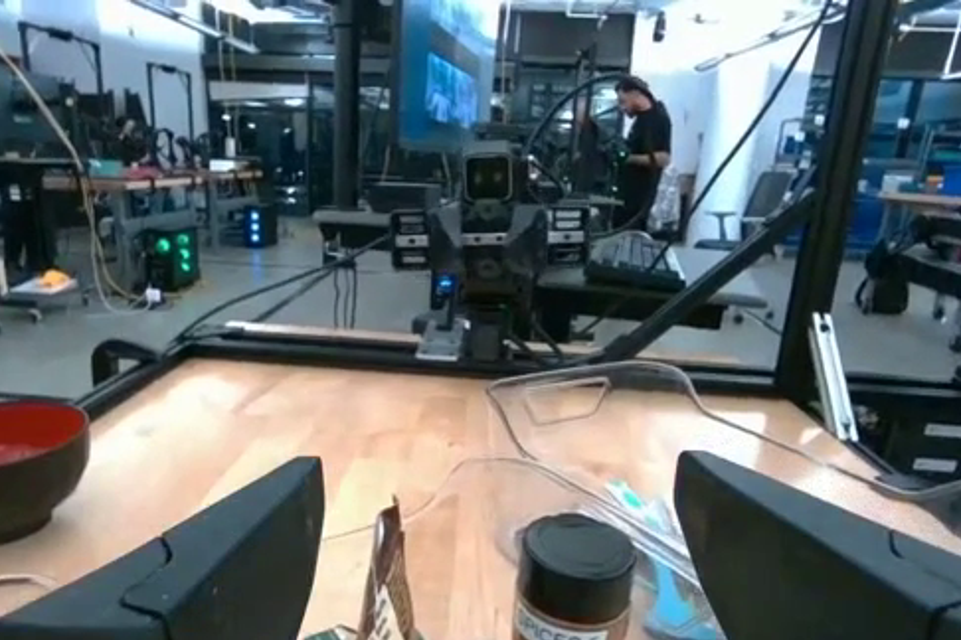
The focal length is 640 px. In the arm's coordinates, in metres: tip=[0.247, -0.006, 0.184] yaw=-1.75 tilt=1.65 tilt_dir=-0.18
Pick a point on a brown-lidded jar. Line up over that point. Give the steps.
Brown-lidded jar: at (568, 591)
Where the gripper would land: below the picture
Offset right in the picture ~ 0.043 m
Offset up in the picture ~ 0.104 m
Picture right, in the arm's axes = (cos(yaw), sin(yaw)) = (cos(-1.75), sin(-1.75)) = (-0.178, -0.984)
Picture up, in the arm's axes = (-sin(yaw), cos(yaw)) = (0.984, -0.178)
Move = offset right * picture right + offset up * picture up = 0.043 * (-0.178, -0.984) + 0.104 * (0.984, -0.178) = (0.095, -0.061) m
Target = tip + move = (0.247, -0.006) + (0.095, -0.061) = (0.342, -0.067) m
Length of the move = sqrt(0.095**2 + (-0.061)**2) = 0.113 m
Lined up to begin with (within 0.02 m)? 0.113 >= 0.02, so no
